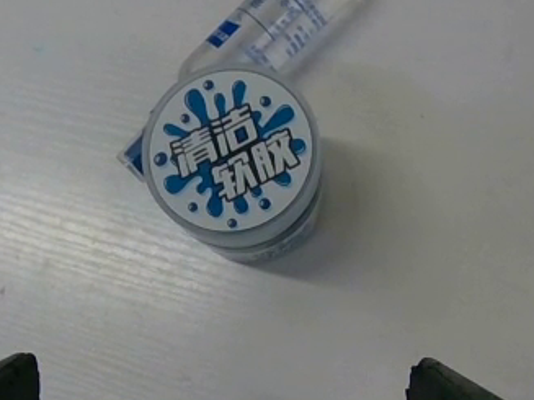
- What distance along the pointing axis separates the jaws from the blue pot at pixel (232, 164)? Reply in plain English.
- The along-axis distance from the fingertips to the blue pot at pixel (232, 164) works out to 10 centimeters.
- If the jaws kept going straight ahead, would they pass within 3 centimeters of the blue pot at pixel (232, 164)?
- Yes.
